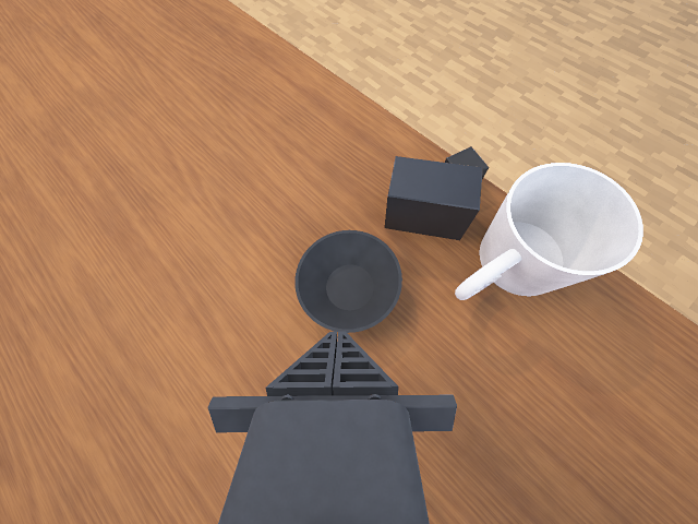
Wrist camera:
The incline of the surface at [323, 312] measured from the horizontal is 51 deg.
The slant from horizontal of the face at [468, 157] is 0 deg.
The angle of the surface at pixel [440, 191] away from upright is 90 deg.
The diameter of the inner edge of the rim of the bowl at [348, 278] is 7.7 cm.
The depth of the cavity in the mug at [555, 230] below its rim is 6.9 cm.
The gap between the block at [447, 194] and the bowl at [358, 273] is 2.3 cm.
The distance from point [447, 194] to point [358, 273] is 9.4 cm.
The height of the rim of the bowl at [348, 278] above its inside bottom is 2.3 cm.
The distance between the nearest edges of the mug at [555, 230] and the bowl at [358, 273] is 3.8 cm.
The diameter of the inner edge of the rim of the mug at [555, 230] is 7.6 cm.
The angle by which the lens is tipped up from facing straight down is 21 deg.
